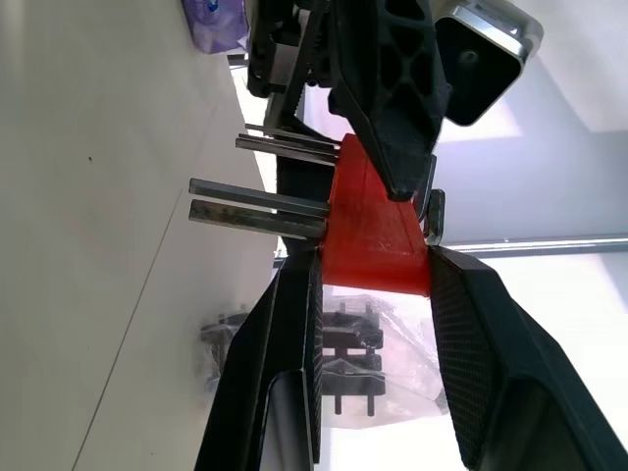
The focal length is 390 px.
(1) Estimate how far from the lens the spot at (364, 426) is. [centimeters] A rough figure will do. Answer in a sentence.
Solution: The z-distance from the camera to the spot at (364, 426) is 44 cm.
(2) Ranking the spot at (125, 363) and the spot at (444, 345) by distance from the camera, which comes out farther? Answer in a sentence.
Solution: Of the pair the spot at (125, 363) and the spot at (444, 345), the one farther out is the spot at (125, 363).
(3) In this picture, how far from the camera is the spot at (311, 273), in centimeters? A rough figure will do. Answer in a sentence.
Solution: Seen from the camera, the spot at (311, 273) lies at a depth of 8 cm.
(4) What's the camera depth reading for the spot at (208, 107), in centimeters? A rough figure will do. Answer in a sentence.
Solution: The spot at (208, 107) is at a depth of 58 cm.
(5) What is the true 3D distance from the spot at (444, 345) to the spot at (388, 209), in centimeters? A rough figure will do. Answer in a sentence.
Solution: As the crow flies, the spot at (444, 345) to the spot at (388, 209) is 4 cm.
(6) Give the depth of the spot at (388, 209) relative to the camera. [centimeters] A rough figure will do. Answer in a sentence.
Solution: In this image, the depth of the spot at (388, 209) is roughly 11 cm.
(7) how far away is the spot at (346, 411) from the camera in this shot
[centimeters] A rough figure will do. Answer in a sentence.
Solution: The spot at (346, 411) appears at a camera distance of 45 cm.
